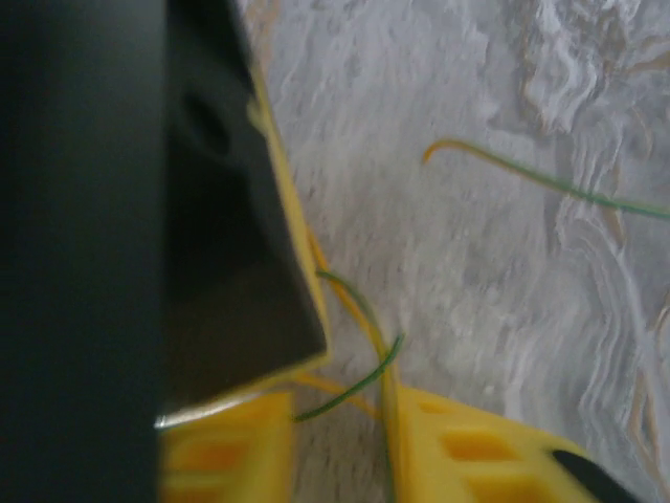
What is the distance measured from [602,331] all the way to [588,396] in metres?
0.017

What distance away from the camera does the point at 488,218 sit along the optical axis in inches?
4.36

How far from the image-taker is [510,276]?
10.8 centimetres

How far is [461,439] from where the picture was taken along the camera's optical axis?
0.072 meters

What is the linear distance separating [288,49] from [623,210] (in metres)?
0.105

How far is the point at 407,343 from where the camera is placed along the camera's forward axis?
105 mm

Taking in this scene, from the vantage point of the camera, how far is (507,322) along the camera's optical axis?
0.347 ft

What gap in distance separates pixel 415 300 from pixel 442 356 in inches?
0.62

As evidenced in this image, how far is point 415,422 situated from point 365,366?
0.105ft

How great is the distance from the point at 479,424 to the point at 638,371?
2.38 inches

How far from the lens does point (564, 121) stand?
11.6 centimetres

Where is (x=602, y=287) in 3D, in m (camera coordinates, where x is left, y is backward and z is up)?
(-0.070, -0.107, -0.009)

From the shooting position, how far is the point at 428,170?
113mm

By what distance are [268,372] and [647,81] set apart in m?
0.134

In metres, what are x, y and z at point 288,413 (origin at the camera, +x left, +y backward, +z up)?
(0.010, -0.087, -0.034)

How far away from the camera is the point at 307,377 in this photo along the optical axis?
10.4 cm

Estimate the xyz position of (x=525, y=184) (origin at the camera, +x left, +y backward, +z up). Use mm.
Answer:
(-52, -113, 19)

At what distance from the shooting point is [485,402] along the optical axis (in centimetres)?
10.2
